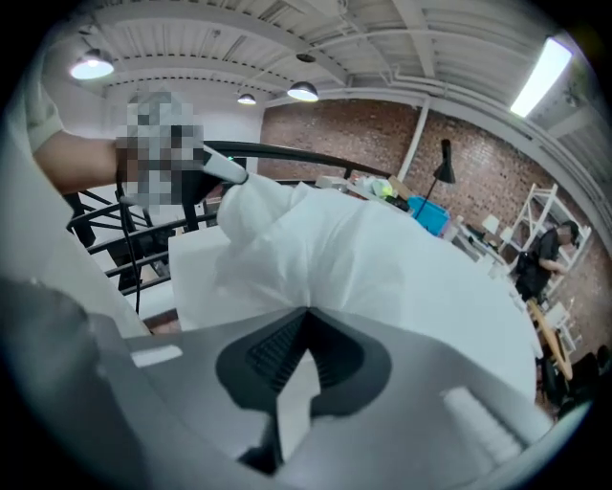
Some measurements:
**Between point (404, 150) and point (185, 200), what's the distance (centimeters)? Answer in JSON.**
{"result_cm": 311}

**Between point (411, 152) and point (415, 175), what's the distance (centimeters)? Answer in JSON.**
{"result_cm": 41}

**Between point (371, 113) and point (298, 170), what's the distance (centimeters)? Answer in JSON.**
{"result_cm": 246}

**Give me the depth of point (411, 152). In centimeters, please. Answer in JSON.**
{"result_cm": 189}

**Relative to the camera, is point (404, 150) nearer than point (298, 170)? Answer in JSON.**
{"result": true}

